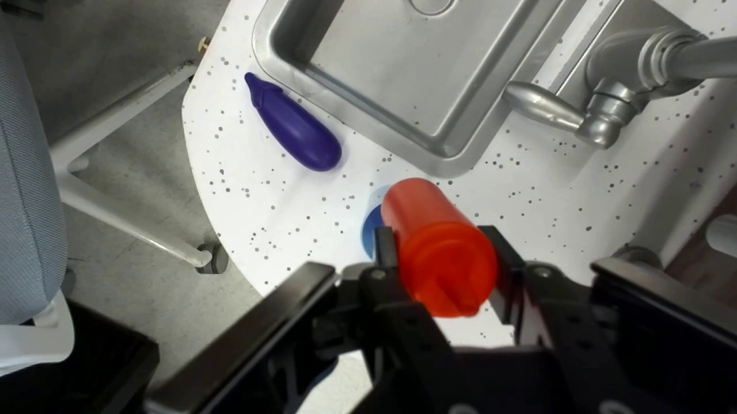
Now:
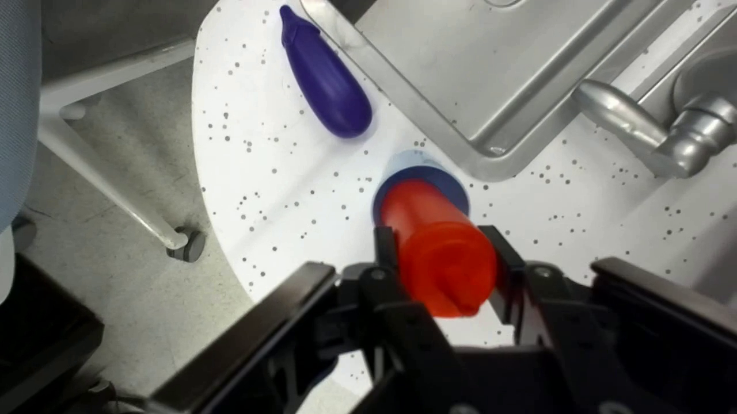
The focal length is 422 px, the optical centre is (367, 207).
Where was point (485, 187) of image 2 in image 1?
[449, 183]
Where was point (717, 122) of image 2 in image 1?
[618, 102]
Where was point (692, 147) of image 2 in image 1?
[604, 125]
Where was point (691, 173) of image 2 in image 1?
[608, 145]
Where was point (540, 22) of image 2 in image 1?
[472, 20]
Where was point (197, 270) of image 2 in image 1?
[228, 278]
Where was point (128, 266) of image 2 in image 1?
[164, 288]
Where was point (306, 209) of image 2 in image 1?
[305, 231]
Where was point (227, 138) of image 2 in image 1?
[227, 189]
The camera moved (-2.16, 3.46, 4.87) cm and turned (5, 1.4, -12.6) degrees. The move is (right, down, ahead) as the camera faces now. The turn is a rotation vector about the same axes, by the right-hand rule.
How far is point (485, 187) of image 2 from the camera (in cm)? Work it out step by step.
Match in image 1: (449, 183)
Lens distortion: small
With the camera's turn undone = (449, 183) rotated by (-5, -1.4, 12.6) degrees = (438, 237)
Shift in y = 237 - 187 = 50 px
Pixels from centre = 237 - 207 = 30 px
Depth = (focal length · move down - pixels from centre · move ahead) / shift = (422 · 3.46 - 30 · 4.87) / 50 = (1460.12 - 146.1) / 50 = 1314.02 / 50 = 26.3 cm
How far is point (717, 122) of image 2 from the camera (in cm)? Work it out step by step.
Match in image 1: (618, 102)
Lens distortion: small
With the camera's turn undone = (618, 102) rotated by (-5, -1.4, 12.6) degrees = (614, 196)
Shift in x = 614 - 717 = -103 px
Pixels from centre = 614 - 367 = 247 px
Depth = (focal length · move right - pixels from centre · move ahead) / shift = (422 · (-2.16) - 247 · 4.87) / (-103) = (-911.52 - 1202.89) / (-103) = -2114.41 / (-103) = 20.5 cm
